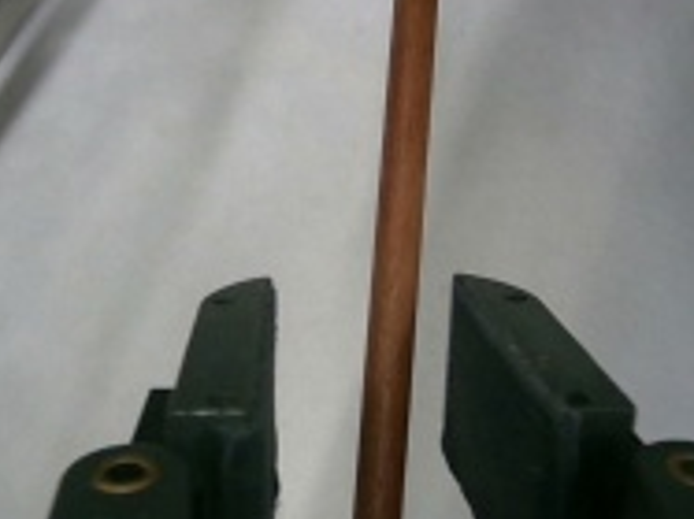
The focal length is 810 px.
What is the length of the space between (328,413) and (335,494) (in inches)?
0.69

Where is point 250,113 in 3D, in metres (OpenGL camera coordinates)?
(-0.024, 0.036, -0.200)

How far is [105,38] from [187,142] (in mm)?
36

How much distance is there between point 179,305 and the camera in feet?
0.588

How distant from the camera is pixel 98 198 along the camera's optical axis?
0.185 metres

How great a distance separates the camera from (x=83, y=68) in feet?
0.646

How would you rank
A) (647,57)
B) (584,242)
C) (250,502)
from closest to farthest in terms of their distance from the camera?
(250,502) → (584,242) → (647,57)

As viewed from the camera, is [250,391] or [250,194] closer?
[250,391]

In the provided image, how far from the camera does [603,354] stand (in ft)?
0.630

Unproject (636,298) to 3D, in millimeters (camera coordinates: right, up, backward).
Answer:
(69, -10, -199)

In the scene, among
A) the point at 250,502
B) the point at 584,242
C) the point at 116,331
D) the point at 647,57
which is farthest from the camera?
the point at 647,57

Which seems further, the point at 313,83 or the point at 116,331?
the point at 313,83

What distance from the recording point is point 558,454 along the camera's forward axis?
7.5cm

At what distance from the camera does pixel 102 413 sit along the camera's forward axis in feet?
0.551

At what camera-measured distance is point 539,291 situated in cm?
19.5

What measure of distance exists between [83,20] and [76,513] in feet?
0.556

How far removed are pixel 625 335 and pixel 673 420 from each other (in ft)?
0.072

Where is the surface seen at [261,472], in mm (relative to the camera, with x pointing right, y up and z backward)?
(-8, -19, -71)

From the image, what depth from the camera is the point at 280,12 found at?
212mm

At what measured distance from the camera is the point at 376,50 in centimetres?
21.3

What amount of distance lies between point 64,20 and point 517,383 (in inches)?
6.50

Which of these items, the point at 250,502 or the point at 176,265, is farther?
the point at 176,265

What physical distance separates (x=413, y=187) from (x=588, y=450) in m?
0.043
